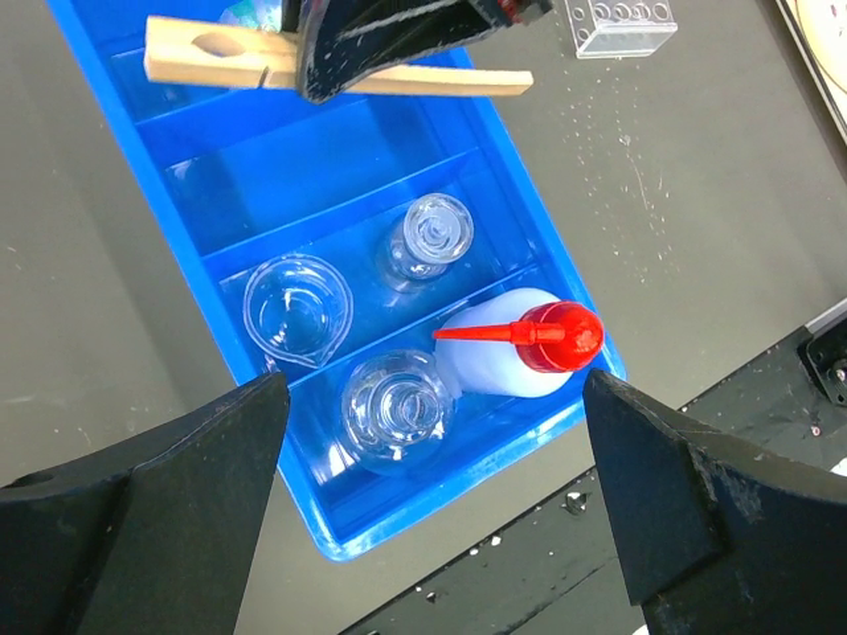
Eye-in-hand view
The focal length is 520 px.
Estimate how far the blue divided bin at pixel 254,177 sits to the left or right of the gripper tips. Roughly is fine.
left: 12 cm
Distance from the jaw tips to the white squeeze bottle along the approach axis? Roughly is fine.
6 cm
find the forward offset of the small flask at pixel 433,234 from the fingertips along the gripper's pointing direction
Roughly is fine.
13 cm
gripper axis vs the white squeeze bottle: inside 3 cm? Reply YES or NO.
NO
